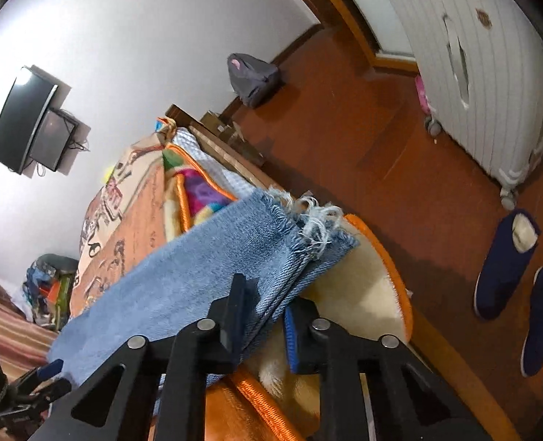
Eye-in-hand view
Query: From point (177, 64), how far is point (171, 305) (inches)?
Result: 66.5in
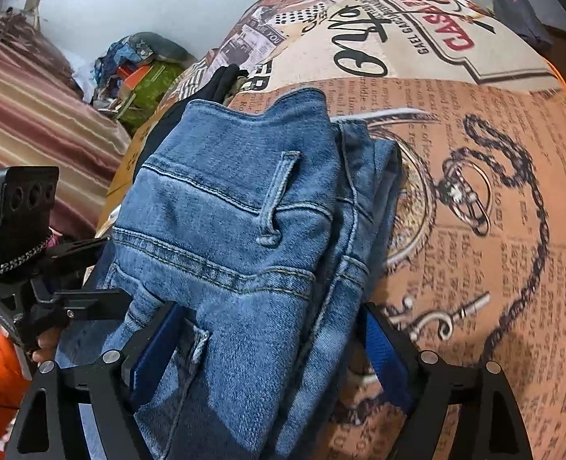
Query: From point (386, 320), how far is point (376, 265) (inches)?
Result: 1.7in
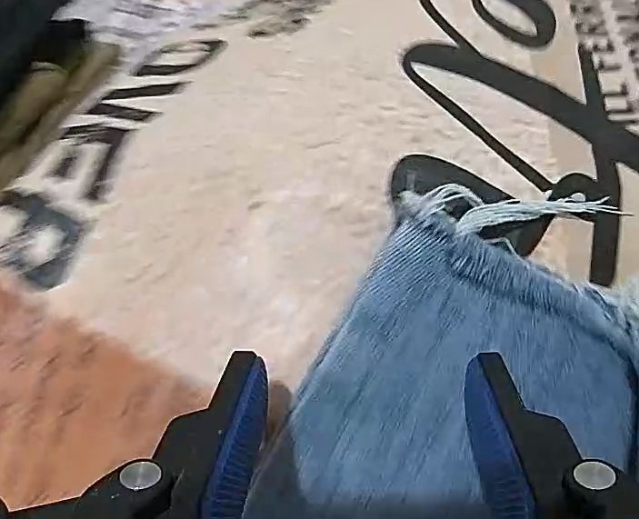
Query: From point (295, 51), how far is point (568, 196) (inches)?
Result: 4.3in
